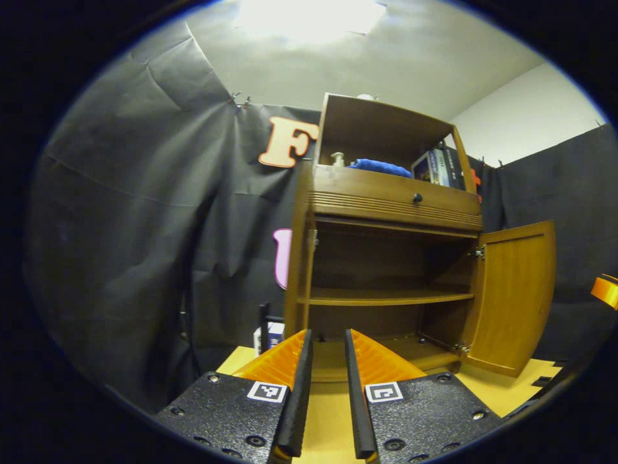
(1) closest to cam between the spot at (x=194, y=191) and the spot at (x=387, y=146)?
A. the spot at (x=194, y=191)
B. the spot at (x=387, y=146)
Solution: A
(2) closest to cam between the spot at (x=441, y=222) and the spot at (x=182, y=187)?
A. the spot at (x=441, y=222)
B. the spot at (x=182, y=187)
Solution: A
(3) closest to cam between the spot at (x=327, y=196) and the spot at (x=217, y=354)?
A. the spot at (x=327, y=196)
B. the spot at (x=217, y=354)
Solution: A
(4) Tell me the distance from the viewpoint to the spot at (x=199, y=111).
A. 34 cm
B. 61 cm
Solution: B
